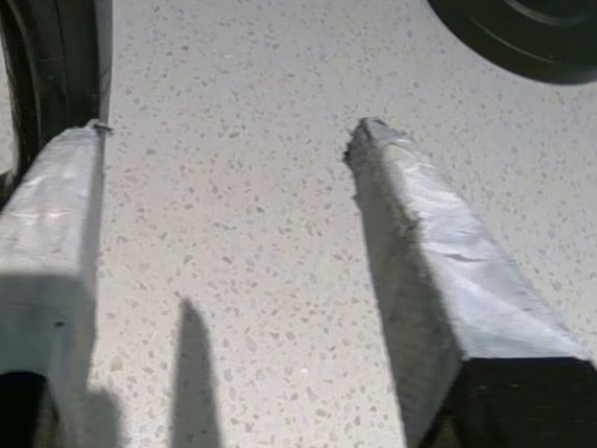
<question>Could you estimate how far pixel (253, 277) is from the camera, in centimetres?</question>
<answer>About 30.0 cm</answer>
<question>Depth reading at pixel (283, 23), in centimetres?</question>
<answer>About 38.2 cm</answer>
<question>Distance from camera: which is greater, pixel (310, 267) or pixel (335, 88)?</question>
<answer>Pixel (335, 88)</answer>
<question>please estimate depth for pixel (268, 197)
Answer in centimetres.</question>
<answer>About 32.3 cm</answer>
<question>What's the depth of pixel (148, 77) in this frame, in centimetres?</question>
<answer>About 33.1 cm</answer>
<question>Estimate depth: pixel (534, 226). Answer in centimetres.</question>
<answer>About 37.1 cm</answer>
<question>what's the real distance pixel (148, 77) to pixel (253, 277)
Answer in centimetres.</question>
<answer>About 11.5 cm</answer>
